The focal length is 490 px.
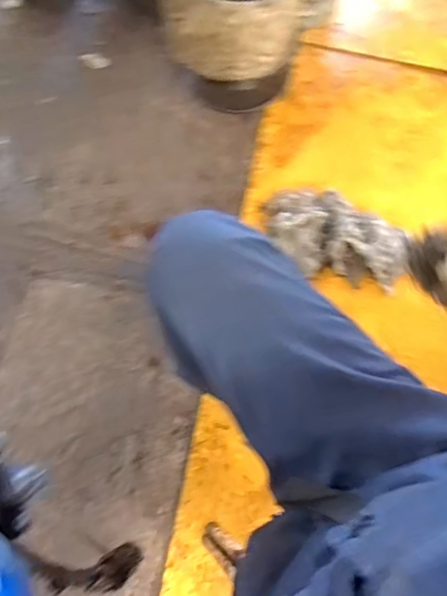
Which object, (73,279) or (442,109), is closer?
(73,279)

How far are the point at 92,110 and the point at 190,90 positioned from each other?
21.8 cm

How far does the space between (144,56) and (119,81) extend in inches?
3.24

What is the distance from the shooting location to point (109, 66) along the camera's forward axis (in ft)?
3.528

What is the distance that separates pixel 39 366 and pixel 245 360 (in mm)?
561

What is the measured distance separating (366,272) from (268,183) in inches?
10.32

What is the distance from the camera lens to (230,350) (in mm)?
406

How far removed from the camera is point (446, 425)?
396 millimetres

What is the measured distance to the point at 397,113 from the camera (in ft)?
3.581

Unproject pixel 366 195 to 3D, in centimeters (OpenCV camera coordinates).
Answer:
(30.5, -21.8, 104.3)

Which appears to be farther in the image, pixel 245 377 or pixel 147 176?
pixel 147 176

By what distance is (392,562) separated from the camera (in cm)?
20.5

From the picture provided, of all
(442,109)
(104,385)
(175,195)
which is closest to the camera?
(104,385)

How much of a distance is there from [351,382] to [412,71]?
100.9 cm

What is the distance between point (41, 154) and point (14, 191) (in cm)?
9.7

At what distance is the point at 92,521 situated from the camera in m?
0.786

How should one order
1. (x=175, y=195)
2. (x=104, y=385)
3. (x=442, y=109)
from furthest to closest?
(x=442, y=109)
(x=175, y=195)
(x=104, y=385)

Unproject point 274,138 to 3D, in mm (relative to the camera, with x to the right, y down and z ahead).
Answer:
(110, -343, 1045)

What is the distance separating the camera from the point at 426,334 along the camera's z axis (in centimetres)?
89.8

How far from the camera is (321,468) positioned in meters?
0.410

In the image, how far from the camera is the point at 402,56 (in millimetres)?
1166

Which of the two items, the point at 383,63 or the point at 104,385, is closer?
the point at 104,385

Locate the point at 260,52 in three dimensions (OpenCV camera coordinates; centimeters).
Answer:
(7.1, -46.4, 91.6)
